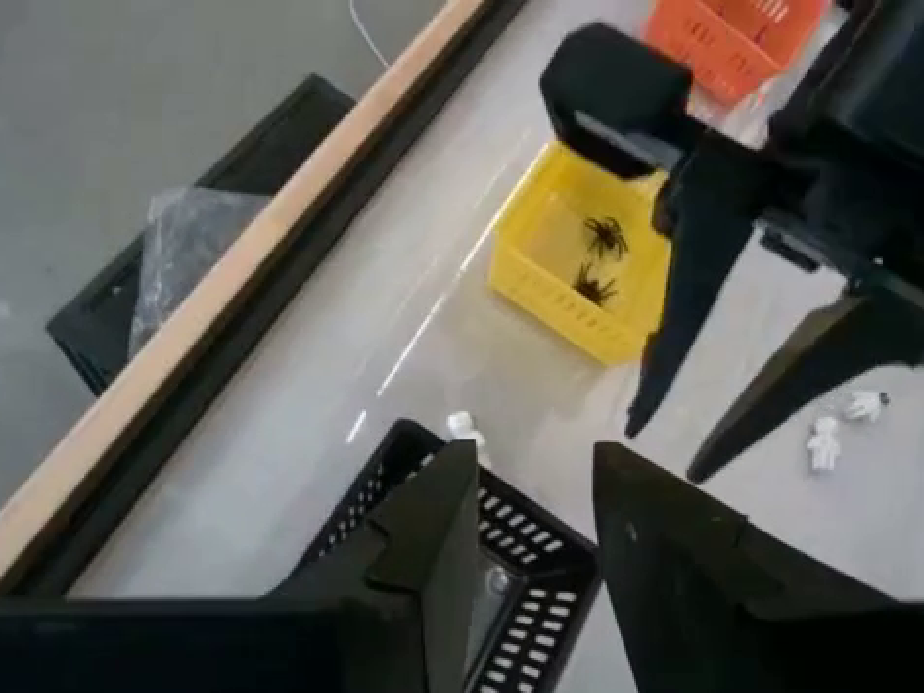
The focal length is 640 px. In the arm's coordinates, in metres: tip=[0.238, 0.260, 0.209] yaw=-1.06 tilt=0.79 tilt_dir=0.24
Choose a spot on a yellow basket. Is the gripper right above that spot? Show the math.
Yellow basket: at (578, 265)
Where the gripper would land: (391, 571)
Offset right in the picture ≈ 0.104 m
Offset up in the picture ≈ 0.179 m
Picture right, in the arm's axes = (cos(yaw), sin(yaw)) = (cos(-1.06), sin(-1.06)) = (0.489, -0.872)
Picture up, in the arm's axes = (-sin(yaw), cos(yaw)) = (0.872, 0.489)
Move = offset right × picture right + offset up × picture up = 0.104 × (0.489, -0.872) + 0.179 × (0.872, 0.489) = (0.207, -0.003) m
New position = tip + move = (0.238, 0.260) + (0.207, -0.003) = (0.445, 0.257) m
Distance to move = √(0.207² + (-0.003)²) = 0.207 m
Lined up (within 0.02 m)? 0.207 ≥ 0.02, so no
